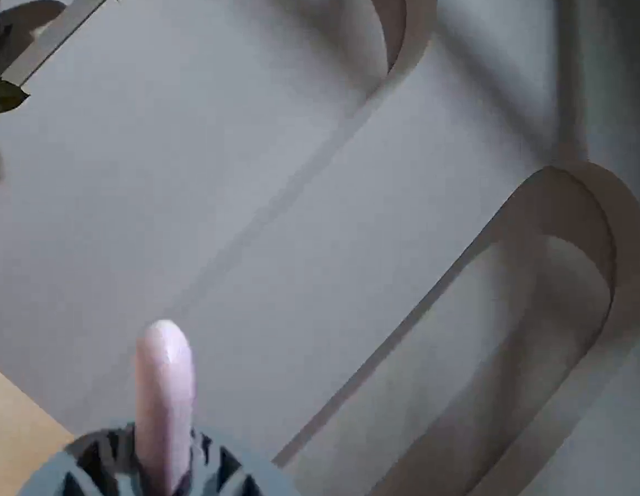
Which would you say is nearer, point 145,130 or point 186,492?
point 186,492

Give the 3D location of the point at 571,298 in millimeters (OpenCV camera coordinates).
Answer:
(1045, 206, 2367)

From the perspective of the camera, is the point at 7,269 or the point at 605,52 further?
the point at 605,52

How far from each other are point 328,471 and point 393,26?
163.1 cm

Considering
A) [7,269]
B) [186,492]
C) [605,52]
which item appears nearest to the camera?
[186,492]

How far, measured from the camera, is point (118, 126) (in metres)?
1.655

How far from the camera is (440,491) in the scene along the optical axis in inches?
88.19

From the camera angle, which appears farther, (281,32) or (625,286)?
(625,286)

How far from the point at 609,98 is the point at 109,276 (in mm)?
1877

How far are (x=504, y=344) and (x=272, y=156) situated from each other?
121.5 cm

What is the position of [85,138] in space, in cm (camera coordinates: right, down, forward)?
(-73.0, -36.3, 162.2)

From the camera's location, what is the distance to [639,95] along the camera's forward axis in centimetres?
210.6

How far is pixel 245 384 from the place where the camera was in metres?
1.723

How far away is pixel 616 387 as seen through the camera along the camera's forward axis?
2229mm

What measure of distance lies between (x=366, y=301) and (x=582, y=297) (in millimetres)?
1092

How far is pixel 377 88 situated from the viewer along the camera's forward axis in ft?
6.313

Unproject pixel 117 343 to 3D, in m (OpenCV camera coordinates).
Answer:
(-0.645, 0.318, 1.678)

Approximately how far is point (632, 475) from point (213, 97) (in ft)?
7.561

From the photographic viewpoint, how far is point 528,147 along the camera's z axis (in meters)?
1.961

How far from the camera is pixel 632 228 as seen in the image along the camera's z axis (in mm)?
2245

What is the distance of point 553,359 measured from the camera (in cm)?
237.1

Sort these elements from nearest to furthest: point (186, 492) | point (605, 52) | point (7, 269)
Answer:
point (186, 492) < point (7, 269) < point (605, 52)

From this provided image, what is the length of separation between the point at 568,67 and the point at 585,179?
0.455m
